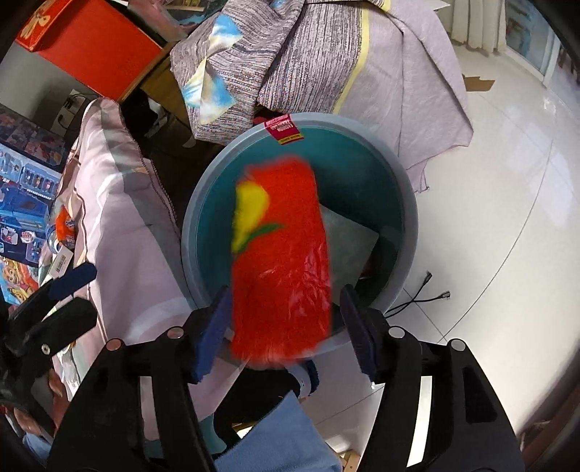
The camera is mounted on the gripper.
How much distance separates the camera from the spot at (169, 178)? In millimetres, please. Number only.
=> 601
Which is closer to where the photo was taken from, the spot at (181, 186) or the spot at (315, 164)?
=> spot at (315, 164)
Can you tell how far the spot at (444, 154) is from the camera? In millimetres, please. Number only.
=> 519
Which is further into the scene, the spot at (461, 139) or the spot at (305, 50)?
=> spot at (461, 139)
